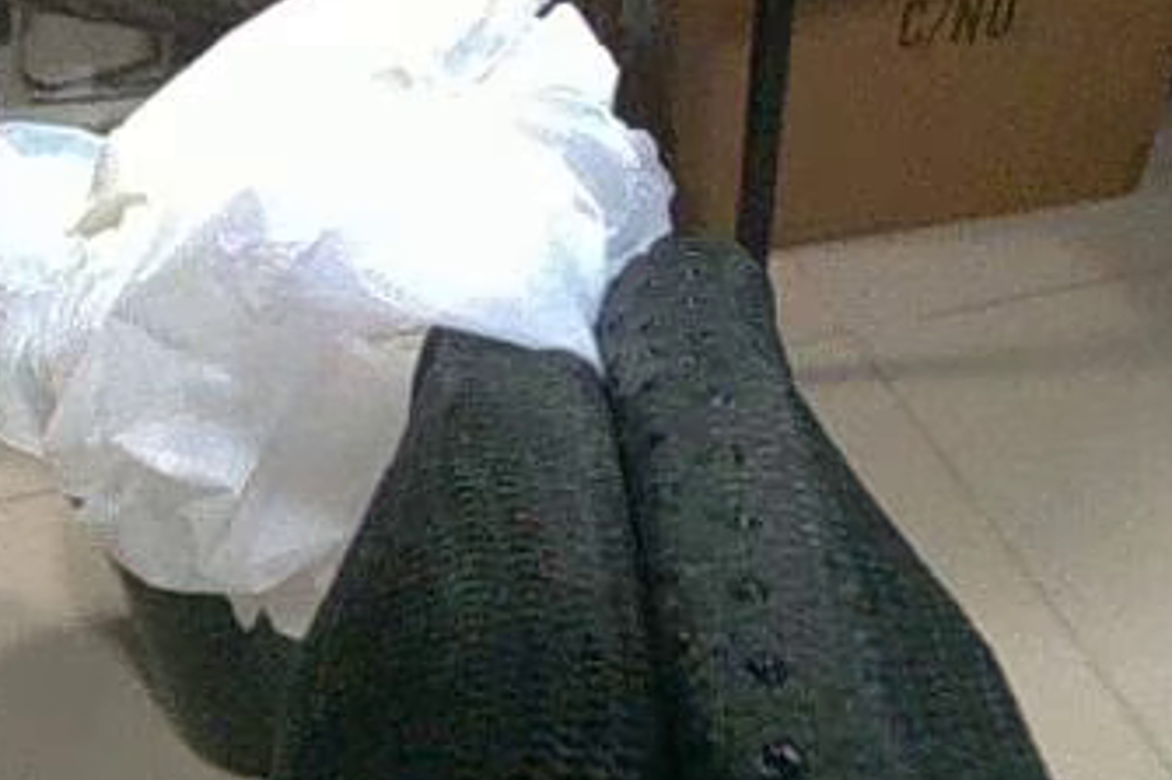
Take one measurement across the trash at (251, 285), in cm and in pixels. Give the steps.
Physical size ~ 5.6 cm
Endpoints: (55, 466), (555, 8)
Size in pixels = sqrt((555 - 55)**2 + (466 - 8)**2) = 678 px
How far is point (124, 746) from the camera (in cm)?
96.4
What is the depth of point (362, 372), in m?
0.098
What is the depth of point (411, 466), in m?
0.074
